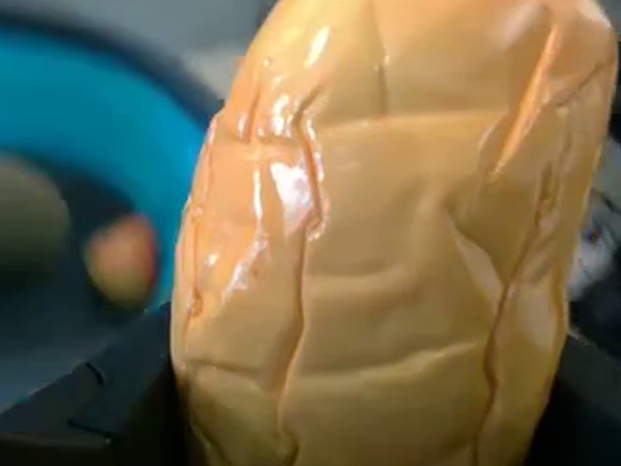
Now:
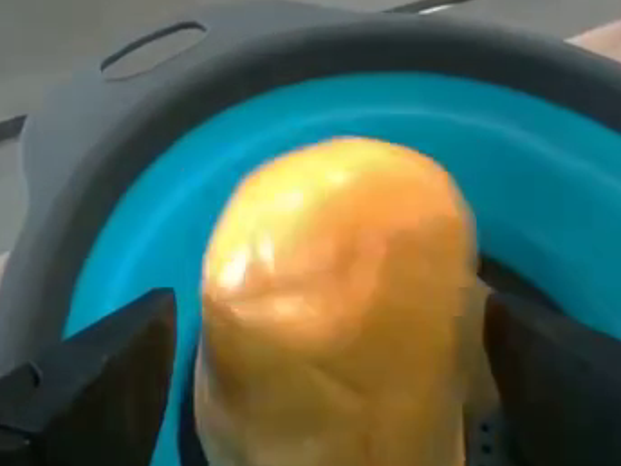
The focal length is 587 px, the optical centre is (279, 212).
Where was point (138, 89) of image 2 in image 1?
out of view
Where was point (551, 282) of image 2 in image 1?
[122, 182]
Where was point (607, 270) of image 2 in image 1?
[146, 166]
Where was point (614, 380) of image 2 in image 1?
on the gripper
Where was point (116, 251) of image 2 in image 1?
out of view
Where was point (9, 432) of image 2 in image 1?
on the gripper
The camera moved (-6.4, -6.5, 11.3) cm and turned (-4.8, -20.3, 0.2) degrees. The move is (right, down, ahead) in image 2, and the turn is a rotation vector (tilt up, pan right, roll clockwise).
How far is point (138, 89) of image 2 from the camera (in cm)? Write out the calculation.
In image 1: out of view, so can't triangulate
Depth by eye ≈ 15.0 cm
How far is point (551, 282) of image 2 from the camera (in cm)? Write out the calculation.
In image 1: (122, 182)
Lens distortion: small
Corrected for the turn = (122, 182) rotated by (4.8, 20.3, -0.2) degrees = (333, 134)
Shift in x = 333 − 551 = -218 px
Pixels from centre = 333 − 279 = 54 px
Depth = (focal length × move right − pixels from centre × move ahead) / shift = (587 × (-6.4) − 54 × 11.3) / (-218) = (-3756.8 − 610.2) / (-218) = -4367 / (-218) = 20.0 cm
